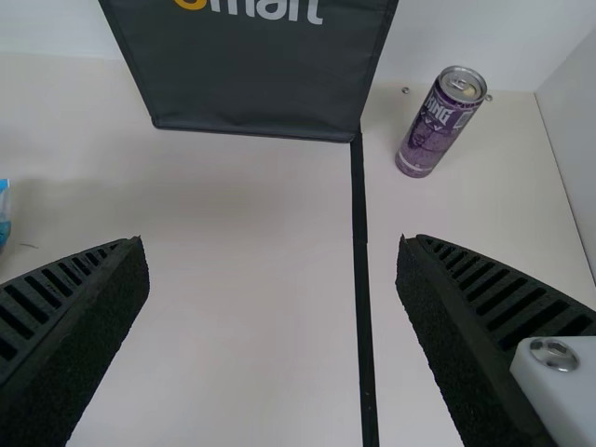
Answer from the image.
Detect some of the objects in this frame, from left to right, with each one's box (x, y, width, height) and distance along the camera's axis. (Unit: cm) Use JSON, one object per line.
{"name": "blue plastic package", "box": [0, 179, 11, 73], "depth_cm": 43.5}
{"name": "purple soda can", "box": [396, 66, 91, 112], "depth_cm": 40.4}

